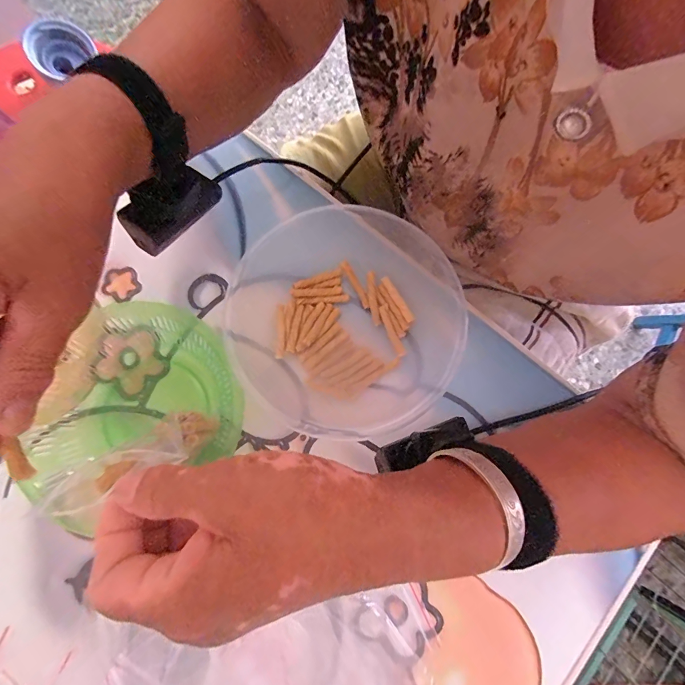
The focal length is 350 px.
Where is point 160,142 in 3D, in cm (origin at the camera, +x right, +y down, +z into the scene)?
(-11.5, -12.6, 22.1)

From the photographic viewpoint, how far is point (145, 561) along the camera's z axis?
0.482 feet

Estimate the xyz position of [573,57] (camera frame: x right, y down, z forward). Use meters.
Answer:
(0.097, -0.119, 0.147)

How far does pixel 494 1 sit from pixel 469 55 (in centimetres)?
2.4

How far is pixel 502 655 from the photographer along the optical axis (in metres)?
0.266

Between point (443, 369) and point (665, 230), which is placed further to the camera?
point (443, 369)

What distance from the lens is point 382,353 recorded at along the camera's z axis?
0.968 feet

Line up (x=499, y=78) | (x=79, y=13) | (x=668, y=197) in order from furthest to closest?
(x=79, y=13), (x=499, y=78), (x=668, y=197)

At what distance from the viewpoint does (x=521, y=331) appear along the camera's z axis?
1.129ft

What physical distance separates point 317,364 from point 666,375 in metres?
0.223

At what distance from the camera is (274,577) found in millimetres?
123

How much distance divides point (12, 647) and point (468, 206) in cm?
48.0

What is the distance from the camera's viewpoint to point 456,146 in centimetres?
24.5

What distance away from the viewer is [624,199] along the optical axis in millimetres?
185

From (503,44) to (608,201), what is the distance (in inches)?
3.95

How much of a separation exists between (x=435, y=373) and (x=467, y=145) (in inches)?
6.64

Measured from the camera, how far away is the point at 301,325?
0.298 meters

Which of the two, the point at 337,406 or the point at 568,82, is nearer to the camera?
the point at 568,82

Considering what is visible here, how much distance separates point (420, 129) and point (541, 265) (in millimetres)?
130

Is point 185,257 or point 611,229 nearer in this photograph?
point 611,229

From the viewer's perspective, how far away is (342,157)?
0.382 m

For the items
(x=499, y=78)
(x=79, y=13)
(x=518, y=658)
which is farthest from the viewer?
(x=79, y=13)

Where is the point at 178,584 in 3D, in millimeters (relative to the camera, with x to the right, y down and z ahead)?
(-60, 89, 128)
